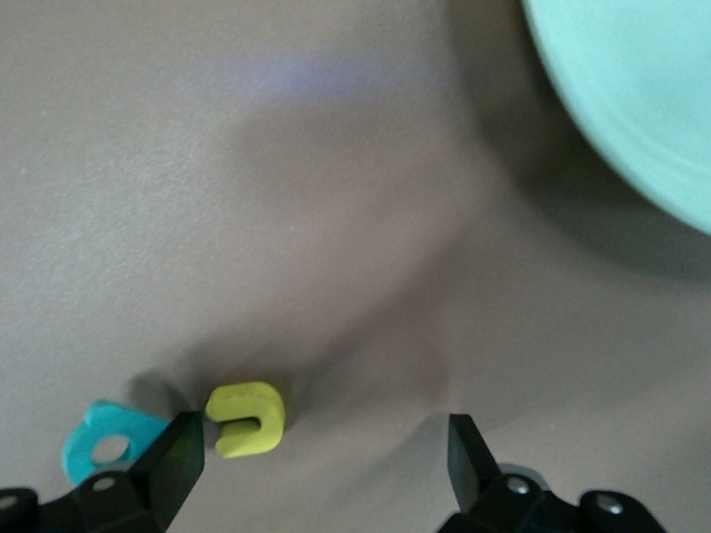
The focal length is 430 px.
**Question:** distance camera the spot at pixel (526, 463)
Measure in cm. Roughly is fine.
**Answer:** It's about 16 cm away.

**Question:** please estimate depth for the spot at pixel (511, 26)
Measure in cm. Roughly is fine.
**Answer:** Looks like 12 cm.

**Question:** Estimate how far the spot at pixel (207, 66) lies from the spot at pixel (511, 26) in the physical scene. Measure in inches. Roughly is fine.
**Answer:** Around 3 in, point to point.

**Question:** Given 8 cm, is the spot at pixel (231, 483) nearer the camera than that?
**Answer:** no

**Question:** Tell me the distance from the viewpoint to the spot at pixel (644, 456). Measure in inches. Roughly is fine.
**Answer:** I'd estimate 6 in.

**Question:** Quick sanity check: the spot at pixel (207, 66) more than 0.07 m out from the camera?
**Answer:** yes

